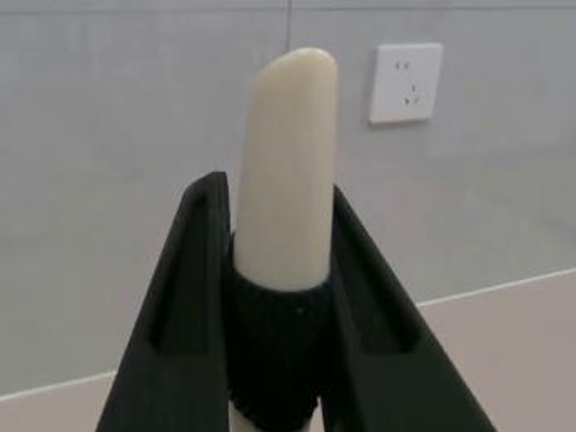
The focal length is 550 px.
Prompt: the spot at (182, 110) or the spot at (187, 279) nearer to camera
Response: The spot at (187, 279).

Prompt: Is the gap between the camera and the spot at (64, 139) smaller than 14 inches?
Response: Nope.

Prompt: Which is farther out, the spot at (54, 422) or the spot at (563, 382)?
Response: The spot at (563, 382).

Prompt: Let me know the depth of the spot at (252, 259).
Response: 3.4 inches.

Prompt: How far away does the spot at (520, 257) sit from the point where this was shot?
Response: 36.7 inches.

